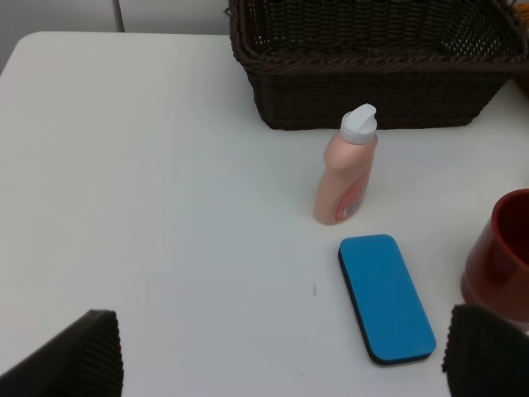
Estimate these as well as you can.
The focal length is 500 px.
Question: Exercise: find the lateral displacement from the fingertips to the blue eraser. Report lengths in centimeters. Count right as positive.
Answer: 9.4

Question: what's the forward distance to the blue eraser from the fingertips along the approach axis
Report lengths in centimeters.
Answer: 24.6

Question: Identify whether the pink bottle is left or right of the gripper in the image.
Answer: right

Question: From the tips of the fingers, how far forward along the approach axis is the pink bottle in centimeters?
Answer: 28.7

